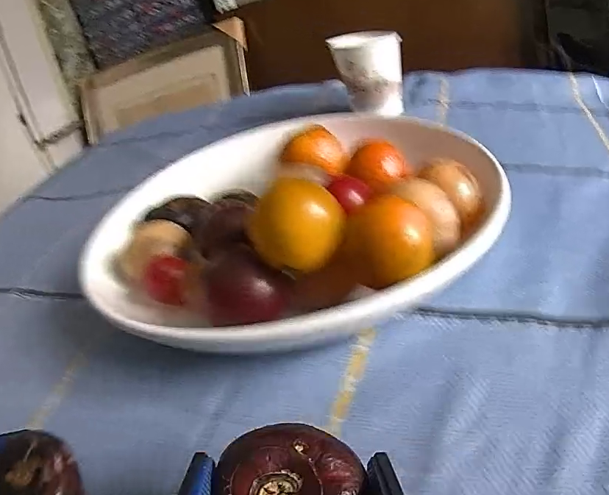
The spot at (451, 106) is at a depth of 0.457m.
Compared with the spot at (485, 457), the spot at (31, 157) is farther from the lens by 1.233m.
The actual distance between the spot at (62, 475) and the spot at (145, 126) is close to 0.659m.
